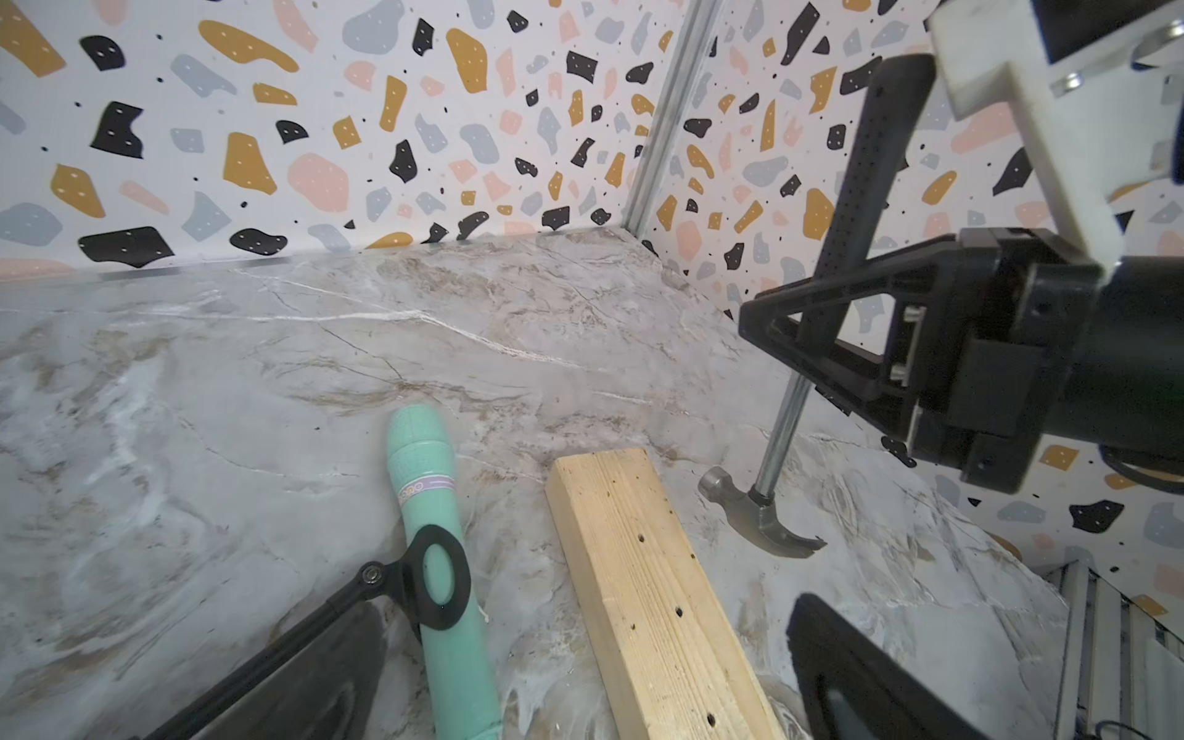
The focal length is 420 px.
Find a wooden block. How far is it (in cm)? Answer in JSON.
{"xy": [676, 671], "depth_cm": 23.5}
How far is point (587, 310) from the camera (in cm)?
52.2
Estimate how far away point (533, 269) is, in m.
0.553
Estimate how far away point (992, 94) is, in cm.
12.3
